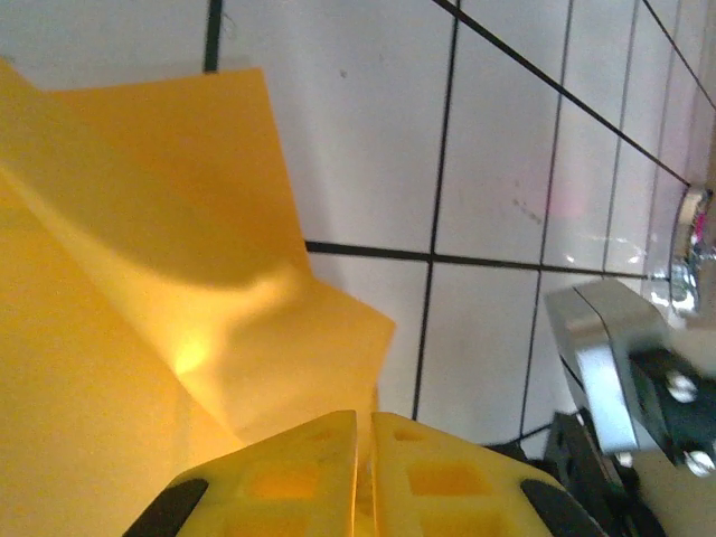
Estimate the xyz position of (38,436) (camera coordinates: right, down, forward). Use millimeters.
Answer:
(-71, 37, 97)

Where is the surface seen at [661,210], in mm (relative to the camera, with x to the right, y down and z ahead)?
(281, -55, 403)

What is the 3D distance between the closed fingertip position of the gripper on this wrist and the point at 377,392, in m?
0.078

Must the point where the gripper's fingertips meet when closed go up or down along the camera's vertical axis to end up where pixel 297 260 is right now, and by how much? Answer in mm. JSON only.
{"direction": "up", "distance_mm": 38}

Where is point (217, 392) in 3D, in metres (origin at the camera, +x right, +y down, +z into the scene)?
(-0.039, 0.034, 0.125)

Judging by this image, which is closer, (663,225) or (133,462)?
(133,462)

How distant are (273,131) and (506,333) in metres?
0.164

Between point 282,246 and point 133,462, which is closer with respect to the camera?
point 133,462

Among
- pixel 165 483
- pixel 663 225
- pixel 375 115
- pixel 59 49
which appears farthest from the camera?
pixel 663 225

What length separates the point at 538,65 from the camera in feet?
0.742

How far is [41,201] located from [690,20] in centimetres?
52.6

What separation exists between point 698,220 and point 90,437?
0.536 m

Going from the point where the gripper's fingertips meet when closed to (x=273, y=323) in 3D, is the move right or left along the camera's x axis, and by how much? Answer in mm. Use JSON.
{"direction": "left", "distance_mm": 27}

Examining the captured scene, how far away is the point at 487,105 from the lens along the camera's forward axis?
19.9 cm

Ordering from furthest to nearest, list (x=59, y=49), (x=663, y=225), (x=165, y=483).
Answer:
(x=663, y=225)
(x=165, y=483)
(x=59, y=49)

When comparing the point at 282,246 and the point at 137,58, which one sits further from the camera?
the point at 282,246

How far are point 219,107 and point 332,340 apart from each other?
8.1 centimetres

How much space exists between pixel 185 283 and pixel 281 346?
0.037m

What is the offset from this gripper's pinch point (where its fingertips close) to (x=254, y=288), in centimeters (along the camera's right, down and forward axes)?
(-3.1, -2.9, 3.5)

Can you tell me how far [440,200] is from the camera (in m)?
0.184

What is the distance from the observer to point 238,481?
0.064 meters

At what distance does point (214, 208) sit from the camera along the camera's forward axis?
0.119 m

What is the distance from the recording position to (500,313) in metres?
0.227

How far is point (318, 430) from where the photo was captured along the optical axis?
0.266 ft

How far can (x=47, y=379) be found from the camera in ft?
0.319

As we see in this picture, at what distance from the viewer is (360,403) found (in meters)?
0.165
